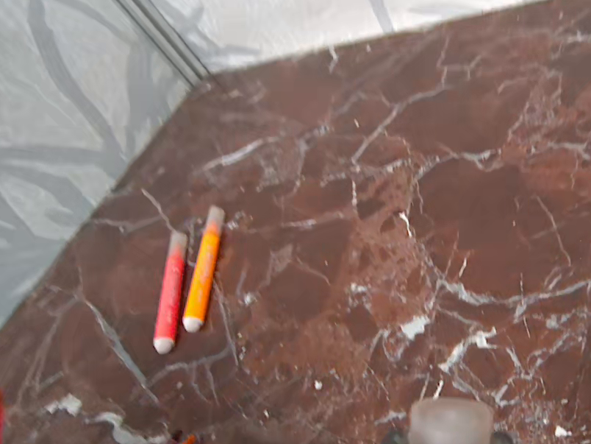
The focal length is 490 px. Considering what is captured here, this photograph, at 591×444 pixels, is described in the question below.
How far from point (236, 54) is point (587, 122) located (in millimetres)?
626

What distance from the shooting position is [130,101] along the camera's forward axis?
87.3 centimetres

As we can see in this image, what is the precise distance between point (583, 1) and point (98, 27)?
698 millimetres

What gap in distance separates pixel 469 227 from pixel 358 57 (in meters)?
0.334

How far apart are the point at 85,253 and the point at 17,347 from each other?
4.38 inches

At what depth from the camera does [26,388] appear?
1.943 feet

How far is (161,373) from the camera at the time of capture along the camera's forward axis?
1.583 ft

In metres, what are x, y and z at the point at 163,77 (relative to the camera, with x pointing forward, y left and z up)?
(0.908, 0.205, 0.229)

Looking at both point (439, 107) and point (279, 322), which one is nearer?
point (279, 322)

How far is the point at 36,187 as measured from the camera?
0.793 meters

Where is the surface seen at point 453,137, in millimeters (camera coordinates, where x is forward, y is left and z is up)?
(434, -144, 72)

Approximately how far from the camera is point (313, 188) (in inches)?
20.25

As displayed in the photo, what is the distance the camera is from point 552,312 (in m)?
0.286

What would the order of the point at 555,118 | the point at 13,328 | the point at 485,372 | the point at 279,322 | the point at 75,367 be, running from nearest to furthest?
the point at 485,372 → the point at 555,118 → the point at 279,322 → the point at 75,367 → the point at 13,328

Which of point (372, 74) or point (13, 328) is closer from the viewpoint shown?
point (372, 74)

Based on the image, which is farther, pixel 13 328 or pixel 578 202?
pixel 13 328

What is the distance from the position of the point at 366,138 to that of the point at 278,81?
244 mm

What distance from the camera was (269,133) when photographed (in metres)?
0.636

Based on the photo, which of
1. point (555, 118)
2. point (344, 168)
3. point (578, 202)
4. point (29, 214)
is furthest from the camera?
point (29, 214)

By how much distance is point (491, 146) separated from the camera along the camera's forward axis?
1.305 feet

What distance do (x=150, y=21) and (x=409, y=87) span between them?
0.507 meters

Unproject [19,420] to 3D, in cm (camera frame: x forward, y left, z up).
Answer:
(56.6, 23.6, -16.5)

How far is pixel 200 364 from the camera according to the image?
0.460 meters
